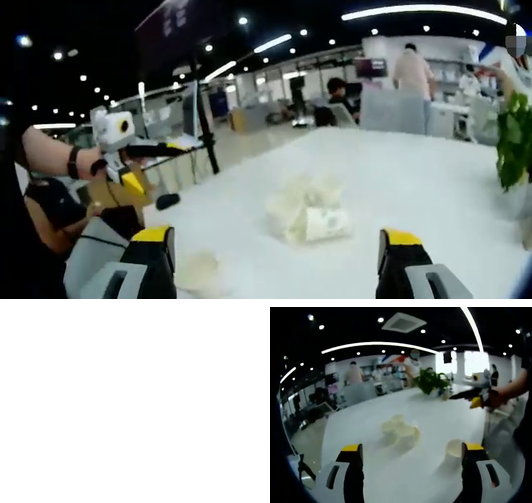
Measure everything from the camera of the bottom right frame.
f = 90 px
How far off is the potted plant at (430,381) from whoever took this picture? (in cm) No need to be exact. 77
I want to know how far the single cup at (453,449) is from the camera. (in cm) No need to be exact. 20
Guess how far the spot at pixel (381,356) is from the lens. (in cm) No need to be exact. 470
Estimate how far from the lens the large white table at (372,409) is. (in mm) 764
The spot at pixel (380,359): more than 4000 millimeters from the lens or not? yes
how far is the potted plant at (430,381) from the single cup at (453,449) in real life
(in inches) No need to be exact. 27
